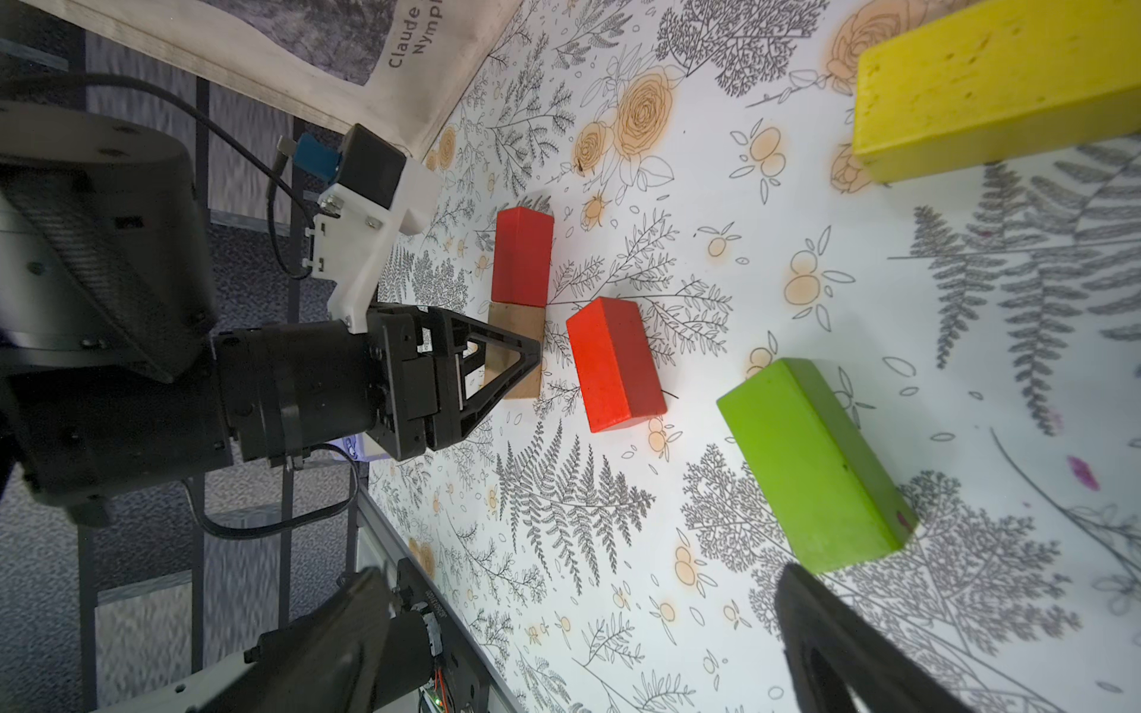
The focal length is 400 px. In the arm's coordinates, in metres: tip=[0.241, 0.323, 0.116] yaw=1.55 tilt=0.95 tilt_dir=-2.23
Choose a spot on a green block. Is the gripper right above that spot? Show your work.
Green block: pixel (809, 461)
Spot straight below the gripper: (772, 500)
Offset right in the image ≈ 0.025 m
Offset up in the image ≈ 0.022 m
Image right, in the arm's axes = (cos(yaw), sin(yaw)) = (cos(1.55), sin(1.55)) = (0.021, 1.000)
Image up, in the arm's axes = (-sin(yaw), cos(yaw)) = (-1.000, 0.021)
Move = offset right * image right + offset up * image up = 0.025 * (0.021, 1.000) + 0.022 * (-1.000, 0.021) = (-0.021, 0.025) m
Goal = tip + move = (0.241, 0.323) + (-0.021, 0.025) = (0.220, 0.348) m
Length of the move = sqrt((-0.021)^2 + 0.025^2) = 0.033 m
Lined up (within 0.02 m)? 0.033 >= 0.02, so no
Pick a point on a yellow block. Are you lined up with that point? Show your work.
Yellow block: pixel (987, 87)
Spot straight below the gripper: (772, 500)
Offset right in the image ≈ 0.068 m
Offset up in the image ≈ 0.116 m
Image right, in the arm's axes = (cos(yaw), sin(yaw)) = (cos(1.55), sin(1.55)) = (0.021, 1.000)
Image up, in the arm's axes = (-sin(yaw), cos(yaw)) = (-1.000, 0.021)
Move = offset right * image right + offset up * image up = 0.068 * (0.021, 1.000) + 0.116 * (-1.000, 0.021) = (-0.115, 0.070) m
Goal = tip + move = (0.241, 0.323) + (-0.115, 0.070) = (0.126, 0.393) m
Length of the move = sqrt((-0.115)^2 + 0.070^2) = 0.135 m
Lined up (within 0.02 m)? 0.135 >= 0.02, so no
